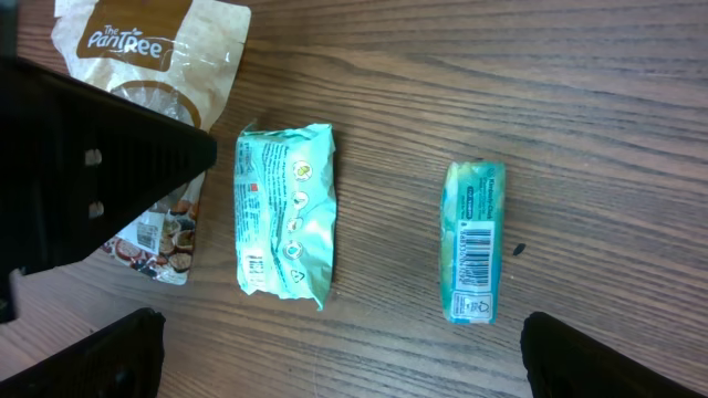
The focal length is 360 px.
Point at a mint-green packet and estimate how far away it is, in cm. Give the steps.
Pixel: (476, 181)
Edge pixels: (467, 323), (474, 162)
Apparent size = √((474 − 467)² + (323 − 162)²) = 161 px
Physical size ≈ 7.4 cm
Depth = focal length × physical size ÷ apparent size = 360 × 7.4 ÷ 161 = 16.5 cm
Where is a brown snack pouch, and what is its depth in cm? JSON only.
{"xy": [151, 49], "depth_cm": 24.8}
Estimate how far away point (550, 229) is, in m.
0.195
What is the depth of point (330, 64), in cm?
24.0
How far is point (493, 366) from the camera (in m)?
0.210
